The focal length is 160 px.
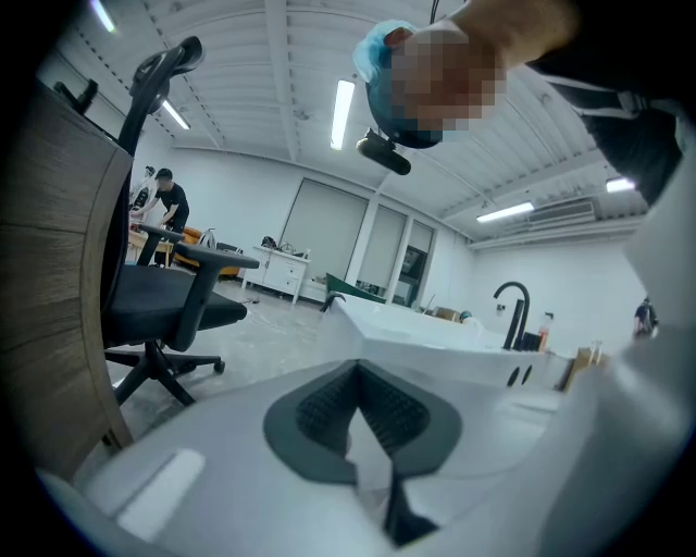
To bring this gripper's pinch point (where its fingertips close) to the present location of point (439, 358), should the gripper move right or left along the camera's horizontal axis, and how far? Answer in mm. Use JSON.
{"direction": "right", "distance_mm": 181}

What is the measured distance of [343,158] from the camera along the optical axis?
2.625 meters

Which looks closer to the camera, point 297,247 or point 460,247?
point 297,247

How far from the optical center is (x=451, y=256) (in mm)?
3682

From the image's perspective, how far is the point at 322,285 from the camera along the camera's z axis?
314.1cm

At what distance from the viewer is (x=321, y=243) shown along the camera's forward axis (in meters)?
3.237

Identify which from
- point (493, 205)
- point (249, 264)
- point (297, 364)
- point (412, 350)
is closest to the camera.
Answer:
point (412, 350)

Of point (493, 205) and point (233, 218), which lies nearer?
point (493, 205)

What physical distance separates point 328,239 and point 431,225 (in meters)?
2.451

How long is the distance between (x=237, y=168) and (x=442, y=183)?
162.26 inches

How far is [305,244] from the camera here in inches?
124.63

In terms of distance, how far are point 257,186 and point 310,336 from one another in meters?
3.176

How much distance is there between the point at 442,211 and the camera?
3326 mm

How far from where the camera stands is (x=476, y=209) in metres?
2.562

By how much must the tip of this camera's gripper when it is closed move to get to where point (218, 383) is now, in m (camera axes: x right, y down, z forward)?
(-0.622, 0.434, 0.445)

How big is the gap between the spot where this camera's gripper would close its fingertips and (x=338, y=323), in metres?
0.365

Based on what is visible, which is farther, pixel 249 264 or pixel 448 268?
pixel 448 268

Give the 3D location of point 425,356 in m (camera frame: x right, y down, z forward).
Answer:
(0.151, 0.156, 0.293)

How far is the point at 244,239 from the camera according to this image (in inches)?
111.95

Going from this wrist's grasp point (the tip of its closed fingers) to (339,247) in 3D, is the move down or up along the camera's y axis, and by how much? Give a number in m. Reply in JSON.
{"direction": "up", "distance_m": 0.695}

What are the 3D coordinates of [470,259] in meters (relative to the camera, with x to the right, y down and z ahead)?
(3.232, -0.515, 3.819)

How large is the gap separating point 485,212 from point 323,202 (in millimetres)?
3351

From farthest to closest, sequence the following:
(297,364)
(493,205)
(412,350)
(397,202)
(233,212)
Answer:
(397,202), (233,212), (493,205), (297,364), (412,350)

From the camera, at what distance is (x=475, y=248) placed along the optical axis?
3.652 m

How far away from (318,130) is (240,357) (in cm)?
307.3

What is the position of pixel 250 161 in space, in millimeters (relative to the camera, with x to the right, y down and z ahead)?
(-2144, -2519, 2744)

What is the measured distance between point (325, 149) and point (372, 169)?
3.068 ft
